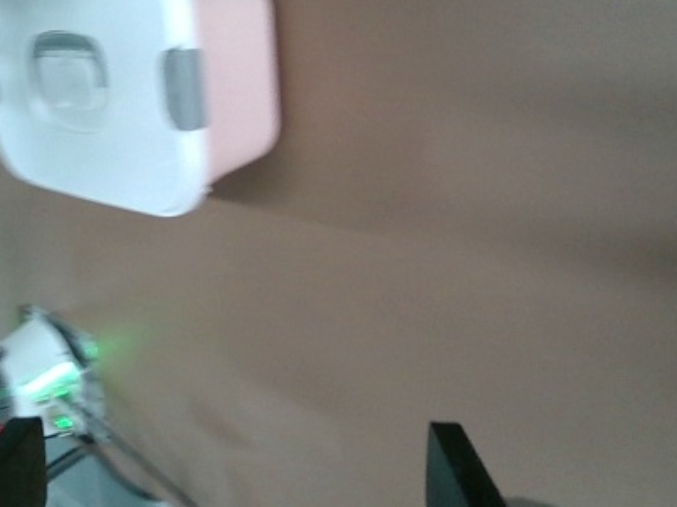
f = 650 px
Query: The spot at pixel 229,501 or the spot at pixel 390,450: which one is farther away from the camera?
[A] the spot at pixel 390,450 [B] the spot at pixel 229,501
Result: B
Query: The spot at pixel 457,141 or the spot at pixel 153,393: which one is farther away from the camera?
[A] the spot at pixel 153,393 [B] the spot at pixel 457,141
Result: A
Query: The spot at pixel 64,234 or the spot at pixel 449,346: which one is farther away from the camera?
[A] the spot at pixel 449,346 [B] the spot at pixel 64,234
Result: B
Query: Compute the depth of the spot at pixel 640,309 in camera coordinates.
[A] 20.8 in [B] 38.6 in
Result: A
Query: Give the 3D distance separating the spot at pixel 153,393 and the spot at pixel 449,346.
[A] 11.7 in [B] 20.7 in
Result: B
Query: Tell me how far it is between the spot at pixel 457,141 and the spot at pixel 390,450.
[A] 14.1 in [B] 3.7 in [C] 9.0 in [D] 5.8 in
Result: A
